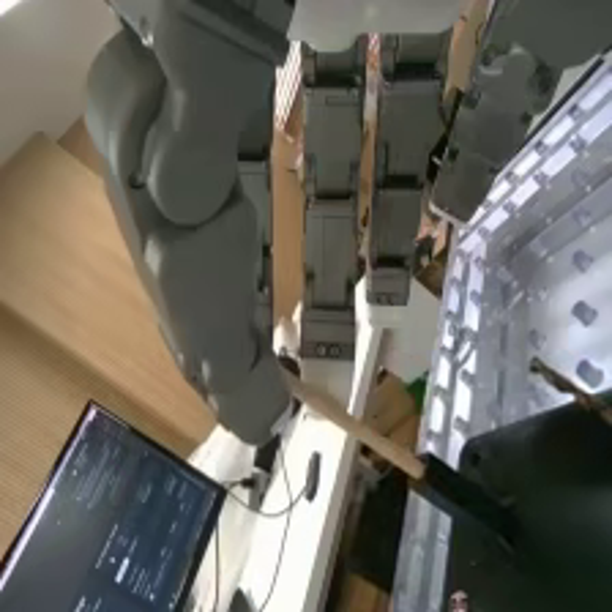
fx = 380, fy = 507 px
[INFO] camera depth of point 53,124: 2.56m
[INFO] the lit monitor at 110,512 camera range: 0.73m
[INFO] the lit monitor at 110,512 distance from the thin brown stick at 572,386: 0.84m
[INFO] point 386,405 range from camera: 2.08m
